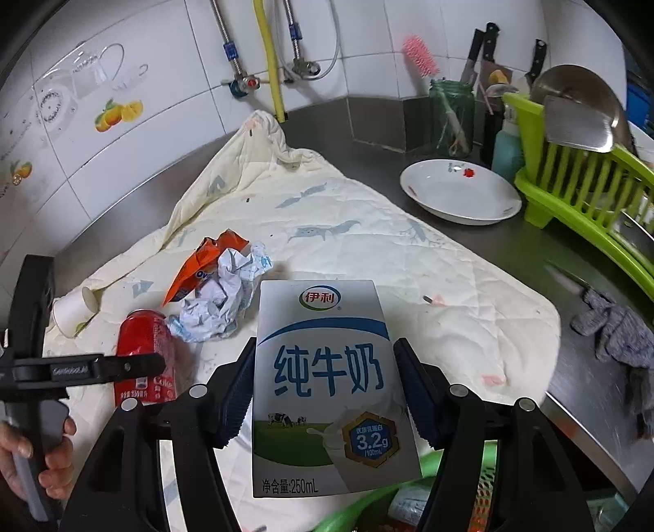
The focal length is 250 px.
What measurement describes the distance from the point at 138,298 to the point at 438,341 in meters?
0.395

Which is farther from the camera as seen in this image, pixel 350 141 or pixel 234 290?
pixel 350 141

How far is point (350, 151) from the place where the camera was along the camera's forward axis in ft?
1.725

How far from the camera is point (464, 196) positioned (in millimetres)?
334

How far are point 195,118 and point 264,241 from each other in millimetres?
307

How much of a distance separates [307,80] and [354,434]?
584 millimetres

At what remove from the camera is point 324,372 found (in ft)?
0.316

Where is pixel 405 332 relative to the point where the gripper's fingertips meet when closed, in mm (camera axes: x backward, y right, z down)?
(-74, 66, 9)

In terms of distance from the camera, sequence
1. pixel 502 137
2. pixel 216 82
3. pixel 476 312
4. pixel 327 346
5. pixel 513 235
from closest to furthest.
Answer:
pixel 327 346 → pixel 476 312 → pixel 513 235 → pixel 502 137 → pixel 216 82

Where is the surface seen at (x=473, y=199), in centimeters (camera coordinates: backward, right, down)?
(-32.6, 22.7, -12.2)

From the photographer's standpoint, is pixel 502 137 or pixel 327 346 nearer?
pixel 327 346

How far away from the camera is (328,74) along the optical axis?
0.449 metres

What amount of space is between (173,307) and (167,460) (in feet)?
0.613

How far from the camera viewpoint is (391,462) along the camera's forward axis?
7.3 cm

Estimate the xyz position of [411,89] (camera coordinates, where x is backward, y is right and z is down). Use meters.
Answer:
(-0.409, 0.187, -0.410)

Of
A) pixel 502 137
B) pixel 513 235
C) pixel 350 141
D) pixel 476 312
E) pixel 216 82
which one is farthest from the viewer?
pixel 350 141

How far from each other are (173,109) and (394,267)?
1.536 feet

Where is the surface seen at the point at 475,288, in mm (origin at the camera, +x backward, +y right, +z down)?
(-215, 146, 10)

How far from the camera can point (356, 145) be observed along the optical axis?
0.546 meters

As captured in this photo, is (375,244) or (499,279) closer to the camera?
(499,279)

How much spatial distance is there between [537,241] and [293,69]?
530mm

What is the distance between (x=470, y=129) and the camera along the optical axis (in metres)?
0.398

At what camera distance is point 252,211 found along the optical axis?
0.388 meters

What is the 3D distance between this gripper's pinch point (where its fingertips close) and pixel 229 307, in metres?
0.103

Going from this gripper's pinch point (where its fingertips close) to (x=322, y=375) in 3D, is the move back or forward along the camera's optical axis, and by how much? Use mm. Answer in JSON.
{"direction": "back", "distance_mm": 34}

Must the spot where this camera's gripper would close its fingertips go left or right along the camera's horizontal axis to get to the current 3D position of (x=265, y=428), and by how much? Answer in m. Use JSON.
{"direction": "left", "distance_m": 0.024}

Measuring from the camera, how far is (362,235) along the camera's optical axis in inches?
11.59
